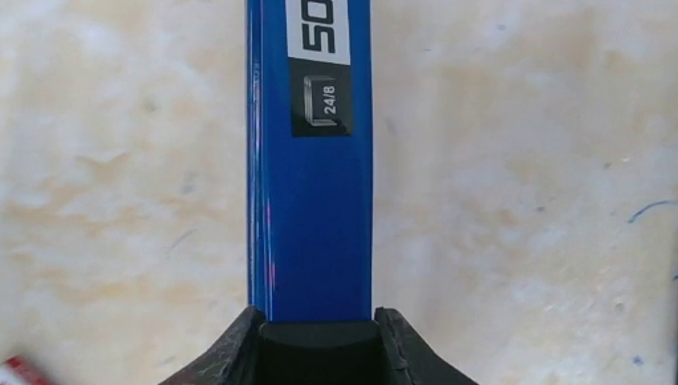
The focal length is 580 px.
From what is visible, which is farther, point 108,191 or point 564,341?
point 108,191

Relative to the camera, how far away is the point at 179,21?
0.25 metres

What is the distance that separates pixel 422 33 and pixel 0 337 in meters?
0.24

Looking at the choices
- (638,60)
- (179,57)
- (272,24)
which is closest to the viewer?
(272,24)

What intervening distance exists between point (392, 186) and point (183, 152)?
0.302 ft

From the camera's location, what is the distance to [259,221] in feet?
0.39

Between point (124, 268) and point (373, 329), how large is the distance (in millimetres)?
178

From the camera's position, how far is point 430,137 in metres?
0.23

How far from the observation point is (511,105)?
22.4 centimetres

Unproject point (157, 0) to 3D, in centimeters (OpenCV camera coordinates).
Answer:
(-7.8, -8.2, 25.4)

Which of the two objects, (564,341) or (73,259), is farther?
(73,259)

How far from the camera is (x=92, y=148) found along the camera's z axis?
0.26 metres

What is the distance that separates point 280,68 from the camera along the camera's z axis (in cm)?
12.1

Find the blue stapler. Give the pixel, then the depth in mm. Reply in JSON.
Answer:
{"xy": [317, 130], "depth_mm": 120}

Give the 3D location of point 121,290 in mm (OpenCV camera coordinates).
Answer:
(-100, 45, 260)

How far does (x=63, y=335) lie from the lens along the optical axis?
267 millimetres

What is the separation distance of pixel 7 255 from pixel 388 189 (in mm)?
185

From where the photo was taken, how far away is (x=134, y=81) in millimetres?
256
